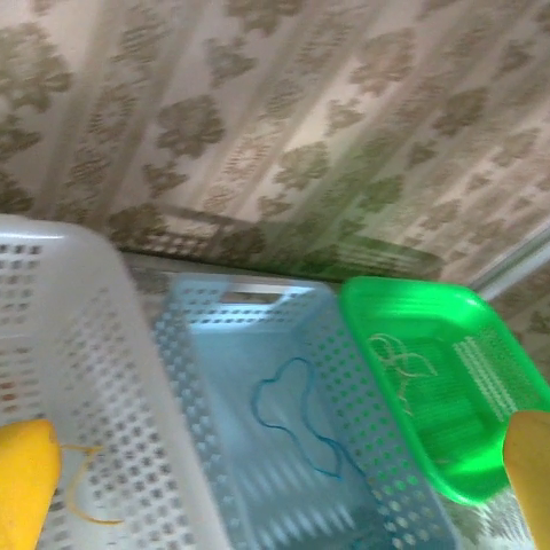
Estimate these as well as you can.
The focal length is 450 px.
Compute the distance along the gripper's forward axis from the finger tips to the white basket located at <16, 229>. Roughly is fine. Approximately 22 centimetres.
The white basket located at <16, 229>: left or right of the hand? Left.
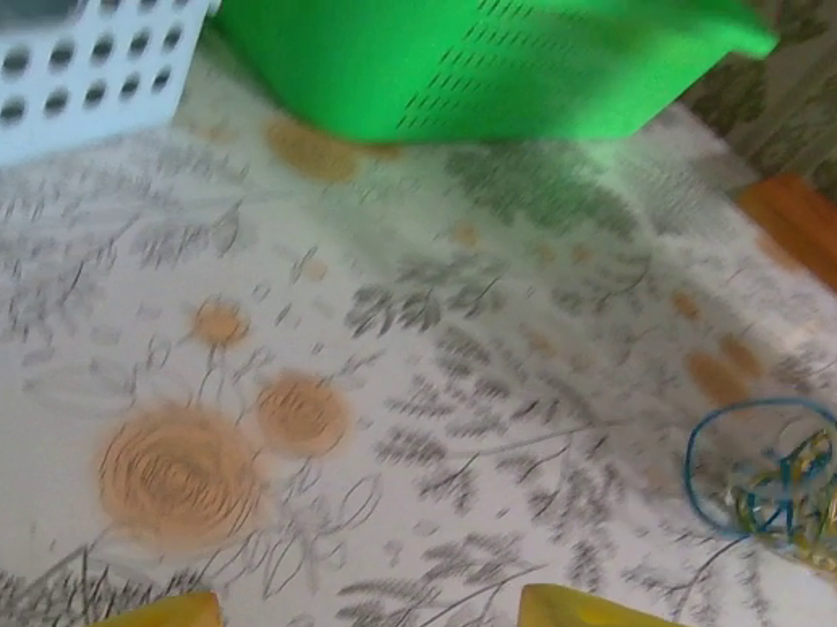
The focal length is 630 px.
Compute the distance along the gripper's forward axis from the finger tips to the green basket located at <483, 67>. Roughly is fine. Approximately 24 centimetres.
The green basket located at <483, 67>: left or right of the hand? Right.
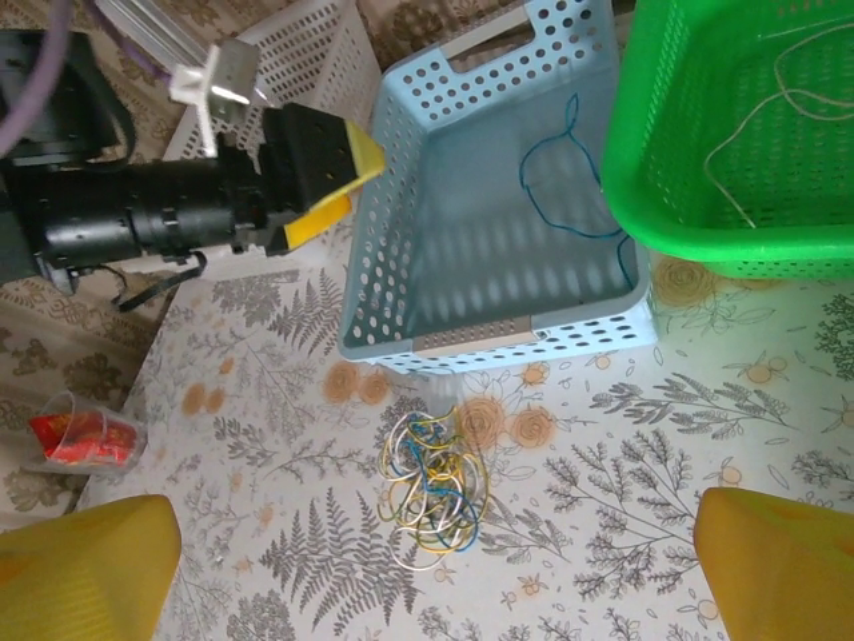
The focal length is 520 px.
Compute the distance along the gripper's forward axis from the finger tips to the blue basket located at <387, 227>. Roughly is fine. Approximately 38 centimetres.
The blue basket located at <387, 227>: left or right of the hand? Left.
